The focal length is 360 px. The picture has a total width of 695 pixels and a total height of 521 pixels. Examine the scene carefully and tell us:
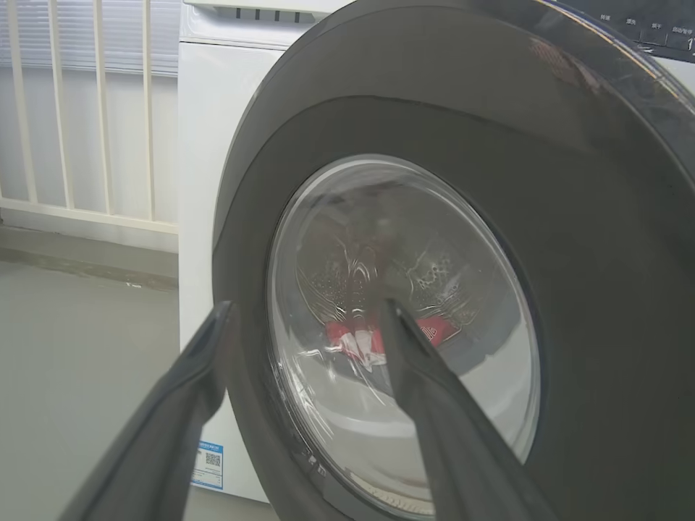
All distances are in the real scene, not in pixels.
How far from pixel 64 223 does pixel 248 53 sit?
1.382m

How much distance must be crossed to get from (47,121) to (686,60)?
154.4 centimetres

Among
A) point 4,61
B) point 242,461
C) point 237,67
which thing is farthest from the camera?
point 4,61

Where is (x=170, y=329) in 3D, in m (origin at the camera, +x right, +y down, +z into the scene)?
(-0.540, 0.214, 1.028)

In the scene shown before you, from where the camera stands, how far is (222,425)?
1.718ft

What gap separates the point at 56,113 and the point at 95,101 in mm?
159

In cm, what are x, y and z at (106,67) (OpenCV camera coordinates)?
(-73.2, -59.2, 96.3)

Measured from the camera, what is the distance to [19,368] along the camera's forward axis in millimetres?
783

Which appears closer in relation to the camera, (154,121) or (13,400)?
(13,400)

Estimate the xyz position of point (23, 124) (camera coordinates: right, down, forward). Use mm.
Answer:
(-1112, -469, 1047)

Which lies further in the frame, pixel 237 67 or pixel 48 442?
pixel 48 442

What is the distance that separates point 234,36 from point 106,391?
32.46 inches

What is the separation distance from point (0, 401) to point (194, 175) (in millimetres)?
779

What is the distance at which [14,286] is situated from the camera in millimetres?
1130

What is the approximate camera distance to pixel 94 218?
47.16 inches

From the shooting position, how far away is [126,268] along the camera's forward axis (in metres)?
1.226

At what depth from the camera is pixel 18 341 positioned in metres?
0.867

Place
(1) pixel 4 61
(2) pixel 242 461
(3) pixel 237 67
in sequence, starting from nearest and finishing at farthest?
(3) pixel 237 67 < (2) pixel 242 461 < (1) pixel 4 61

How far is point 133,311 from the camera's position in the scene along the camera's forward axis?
1.093 metres

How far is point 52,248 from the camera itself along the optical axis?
1.242 m

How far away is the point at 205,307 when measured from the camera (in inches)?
17.74

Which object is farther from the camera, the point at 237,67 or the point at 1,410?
the point at 1,410

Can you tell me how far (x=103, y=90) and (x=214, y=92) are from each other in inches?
37.32
